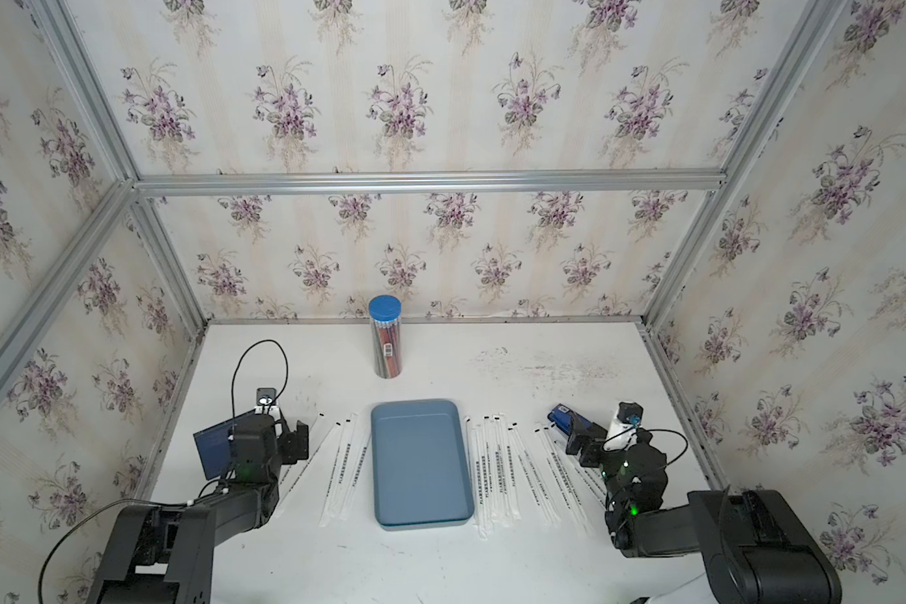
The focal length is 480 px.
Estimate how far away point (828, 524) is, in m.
0.786
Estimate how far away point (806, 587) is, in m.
0.446
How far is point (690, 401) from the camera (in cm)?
113.8
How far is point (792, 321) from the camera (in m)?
0.865
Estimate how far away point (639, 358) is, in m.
1.175
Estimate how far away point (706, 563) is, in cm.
50.4
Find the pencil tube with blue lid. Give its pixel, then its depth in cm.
(385, 311), 97.8 cm
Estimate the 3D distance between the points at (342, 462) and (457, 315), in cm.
52.0
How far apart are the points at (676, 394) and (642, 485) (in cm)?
55.1
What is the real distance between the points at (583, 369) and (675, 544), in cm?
58.4
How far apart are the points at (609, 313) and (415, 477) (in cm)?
72.4
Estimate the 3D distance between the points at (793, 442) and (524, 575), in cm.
54.3
